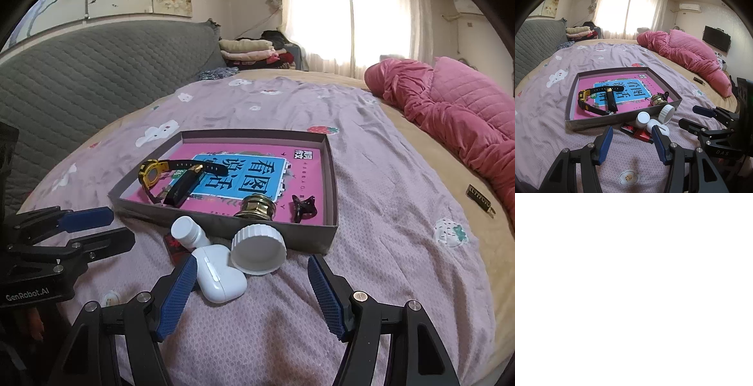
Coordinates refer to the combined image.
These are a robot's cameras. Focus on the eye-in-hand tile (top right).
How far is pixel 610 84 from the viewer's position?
0.30 meters

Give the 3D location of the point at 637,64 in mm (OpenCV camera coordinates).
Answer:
(28, -220, 482)

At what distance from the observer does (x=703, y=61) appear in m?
0.53

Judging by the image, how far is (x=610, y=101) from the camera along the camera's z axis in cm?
21.2

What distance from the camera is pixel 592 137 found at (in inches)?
6.66

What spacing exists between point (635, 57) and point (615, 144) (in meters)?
0.56

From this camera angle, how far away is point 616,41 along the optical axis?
1154 millimetres

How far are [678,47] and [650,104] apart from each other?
87.5 centimetres

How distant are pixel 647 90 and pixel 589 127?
21.1cm

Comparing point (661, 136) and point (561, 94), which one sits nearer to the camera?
point (661, 136)

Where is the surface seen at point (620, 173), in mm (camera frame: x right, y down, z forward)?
(-22, 121, 124)

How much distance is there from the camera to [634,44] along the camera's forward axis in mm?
847

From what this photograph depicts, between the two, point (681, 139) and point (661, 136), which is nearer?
point (661, 136)

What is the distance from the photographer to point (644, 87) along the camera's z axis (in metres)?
0.31

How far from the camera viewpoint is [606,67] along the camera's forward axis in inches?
16.21

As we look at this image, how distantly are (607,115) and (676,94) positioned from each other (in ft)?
0.70

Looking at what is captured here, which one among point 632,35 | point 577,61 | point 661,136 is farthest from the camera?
point 632,35
